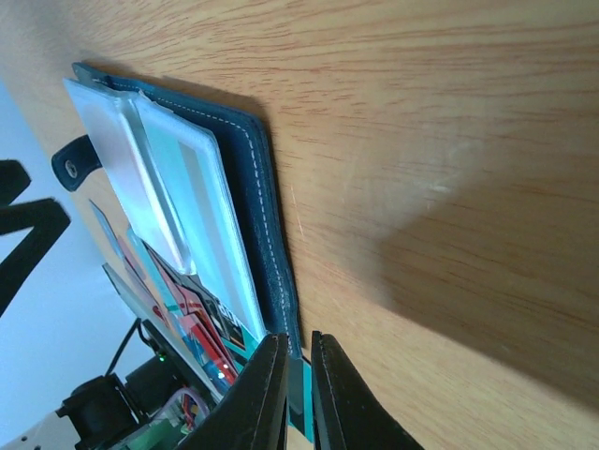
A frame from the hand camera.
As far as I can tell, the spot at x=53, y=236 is 7.1 inches from the camera.
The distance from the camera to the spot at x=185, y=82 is 4.6 inches.
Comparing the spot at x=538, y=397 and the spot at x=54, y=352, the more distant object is the spot at x=54, y=352.
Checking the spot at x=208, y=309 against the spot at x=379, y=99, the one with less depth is the spot at x=379, y=99.
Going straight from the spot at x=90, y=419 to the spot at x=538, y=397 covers 19.8 inches.
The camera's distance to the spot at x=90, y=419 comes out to 16.9 inches.
